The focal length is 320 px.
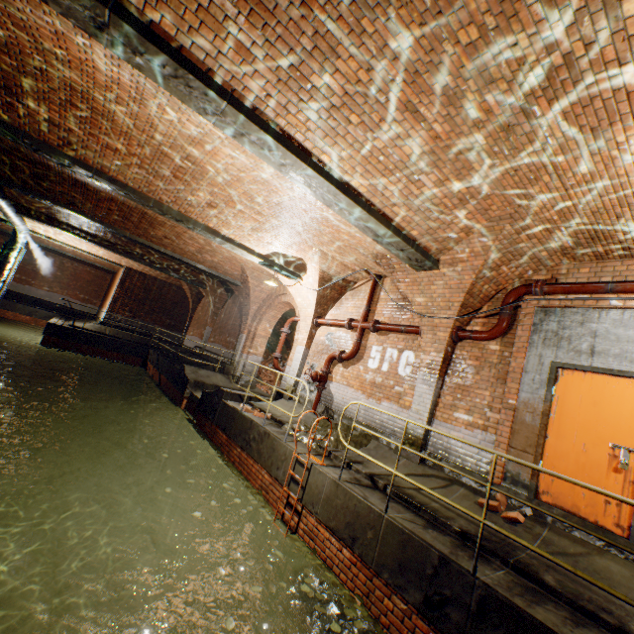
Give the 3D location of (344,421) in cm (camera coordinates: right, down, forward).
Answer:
(73, 278, 845)

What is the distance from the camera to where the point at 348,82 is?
3482 mm

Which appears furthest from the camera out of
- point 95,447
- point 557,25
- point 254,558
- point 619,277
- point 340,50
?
point 95,447

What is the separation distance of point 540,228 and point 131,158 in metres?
7.82

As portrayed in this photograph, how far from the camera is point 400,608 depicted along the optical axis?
3.87 m

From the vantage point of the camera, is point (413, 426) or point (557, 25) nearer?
point (557, 25)

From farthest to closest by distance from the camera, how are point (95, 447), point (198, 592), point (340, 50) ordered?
1. point (95, 447)
2. point (198, 592)
3. point (340, 50)

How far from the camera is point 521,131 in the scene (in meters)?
3.54

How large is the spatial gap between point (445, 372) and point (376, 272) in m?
3.53

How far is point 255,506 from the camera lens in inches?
262

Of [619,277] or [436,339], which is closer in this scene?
[619,277]

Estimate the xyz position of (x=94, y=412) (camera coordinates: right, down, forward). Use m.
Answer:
(-12.47, 5.36, 17.78)

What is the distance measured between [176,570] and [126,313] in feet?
54.1

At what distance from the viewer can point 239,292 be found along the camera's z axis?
15.2 metres

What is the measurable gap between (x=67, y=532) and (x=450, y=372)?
38.8 feet

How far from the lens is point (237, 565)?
6.47m

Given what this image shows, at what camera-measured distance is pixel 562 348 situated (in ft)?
17.5

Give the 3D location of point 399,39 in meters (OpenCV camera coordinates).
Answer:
(0.78, -2.62, 2.98)

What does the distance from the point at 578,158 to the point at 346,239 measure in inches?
174

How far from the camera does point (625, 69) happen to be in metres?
2.66

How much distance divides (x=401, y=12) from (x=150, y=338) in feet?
66.2

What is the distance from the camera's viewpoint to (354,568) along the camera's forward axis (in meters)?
4.51

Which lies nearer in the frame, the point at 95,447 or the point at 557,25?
the point at 557,25
